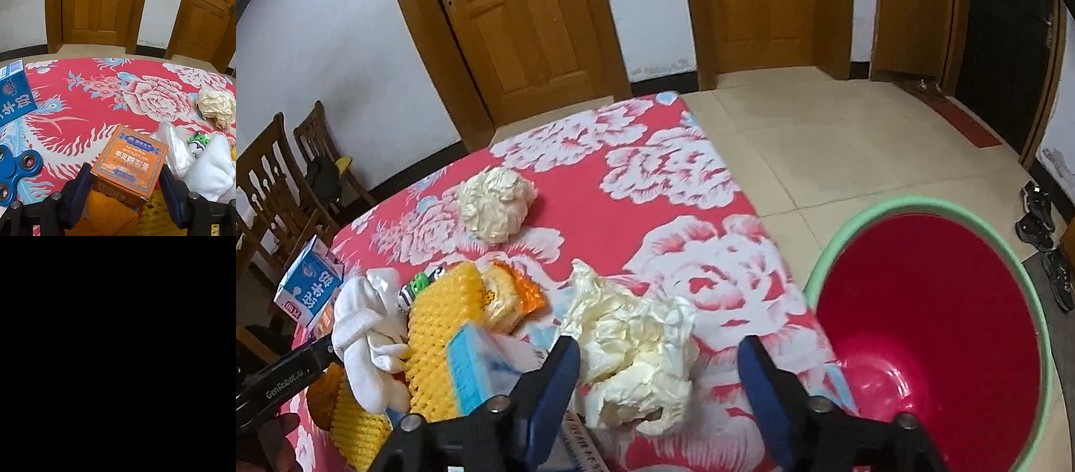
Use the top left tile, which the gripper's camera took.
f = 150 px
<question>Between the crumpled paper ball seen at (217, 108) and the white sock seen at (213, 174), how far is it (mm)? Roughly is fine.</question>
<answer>134 mm</answer>
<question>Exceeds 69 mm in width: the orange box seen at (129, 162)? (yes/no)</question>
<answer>no</answer>
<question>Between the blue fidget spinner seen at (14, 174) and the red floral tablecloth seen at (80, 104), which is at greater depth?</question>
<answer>the red floral tablecloth</answer>
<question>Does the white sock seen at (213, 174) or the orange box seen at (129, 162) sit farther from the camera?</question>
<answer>the orange box</answer>
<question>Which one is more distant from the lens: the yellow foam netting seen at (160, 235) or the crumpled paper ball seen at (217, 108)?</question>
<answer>the crumpled paper ball</answer>
